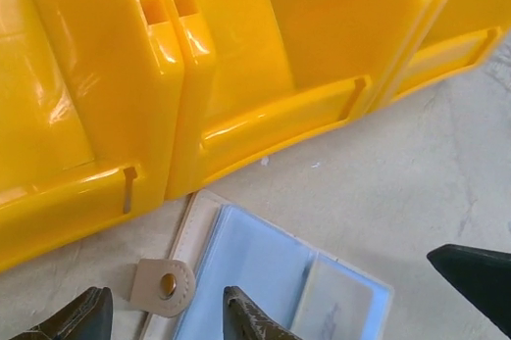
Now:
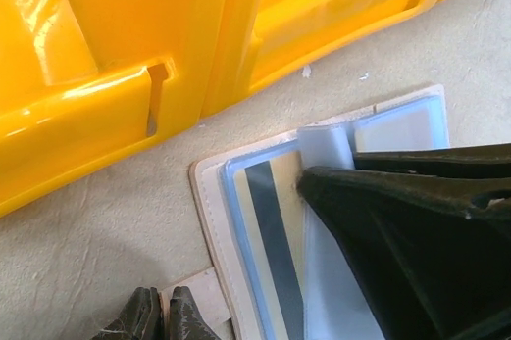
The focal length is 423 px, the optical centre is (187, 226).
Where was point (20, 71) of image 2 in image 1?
[36, 159]
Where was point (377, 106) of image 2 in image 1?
[327, 188]
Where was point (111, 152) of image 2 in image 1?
[95, 224]
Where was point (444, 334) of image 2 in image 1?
moved
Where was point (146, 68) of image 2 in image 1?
[122, 169]
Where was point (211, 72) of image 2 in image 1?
[170, 172]
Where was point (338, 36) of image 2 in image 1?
[280, 141]
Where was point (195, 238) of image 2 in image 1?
hidden
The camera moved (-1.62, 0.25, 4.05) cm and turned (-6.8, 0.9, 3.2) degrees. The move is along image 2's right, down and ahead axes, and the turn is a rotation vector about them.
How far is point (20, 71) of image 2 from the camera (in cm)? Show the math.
Match in image 1: (36, 159)
Lens distortion: small
Without the rotation = (36, 159) rotated by (6.8, -0.9, -3.2) degrees = (19, 115)
Shift in y = 115 - 71 = 44 px
Pixels from centre = 115 - 226 = -111 px
Depth = (focal length * move down - pixels from centre * move ahead) / shift = (423 * 0.25 - (-111) * 4.05) / 44 = (105.75 - (-449.55)) / 44 = 555.3 / 44 = 12.6 cm
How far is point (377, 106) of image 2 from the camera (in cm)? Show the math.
Match in image 1: (327, 188)
Lens distortion: small
Without the rotation = (327, 188) rotated by (6.8, -0.9, -3.2) degrees = (318, 129)
Shift in x = 318 - 377 = -59 px
Pixels from centre = 318 - 187 = 131 px
Depth = (focal length * move right - pixels from centre * move ahead) / shift = (423 * (-1.62) - 131 * 4.05) / (-59) = (-685.26 - 530.55) / (-59) = -1215.81 / (-59) = 20.6 cm
